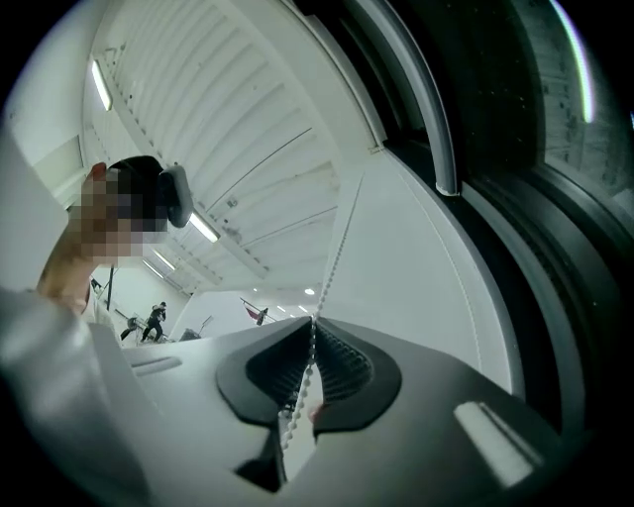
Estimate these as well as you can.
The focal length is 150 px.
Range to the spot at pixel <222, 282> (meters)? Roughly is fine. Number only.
3.0
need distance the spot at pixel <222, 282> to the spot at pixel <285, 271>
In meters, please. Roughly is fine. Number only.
1.9
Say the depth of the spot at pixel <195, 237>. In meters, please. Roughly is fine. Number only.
2.2
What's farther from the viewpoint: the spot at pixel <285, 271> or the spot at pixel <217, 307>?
spot at pixel <217, 307>
